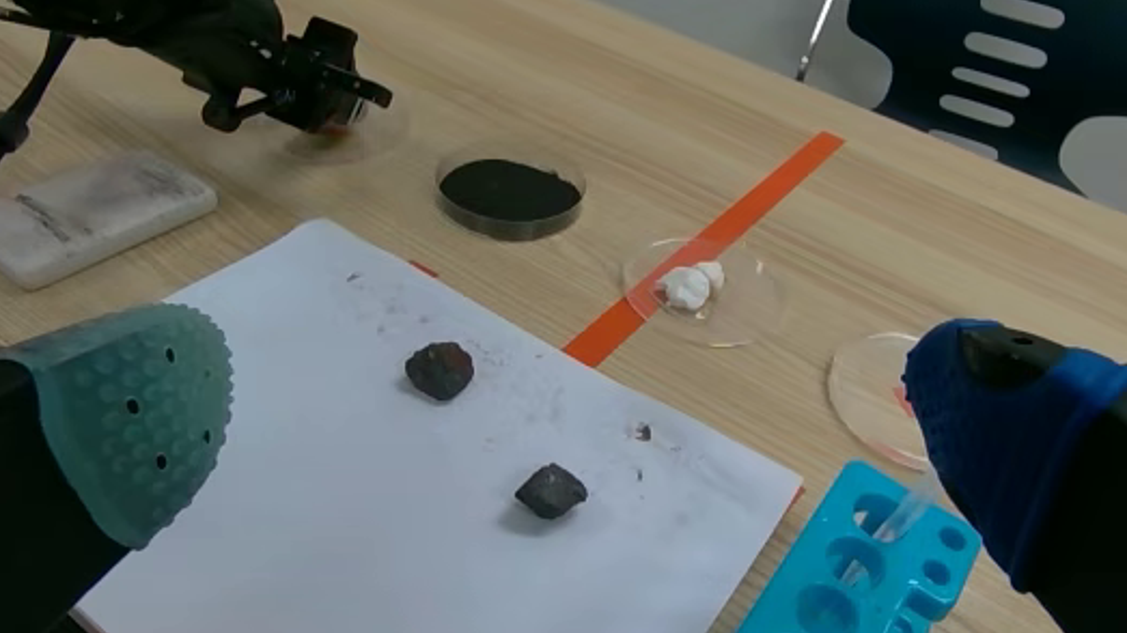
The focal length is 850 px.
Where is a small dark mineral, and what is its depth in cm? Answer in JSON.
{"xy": [552, 491], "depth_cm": 33.9}
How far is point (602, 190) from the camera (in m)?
0.537
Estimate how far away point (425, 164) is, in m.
0.530
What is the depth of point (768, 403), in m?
0.418
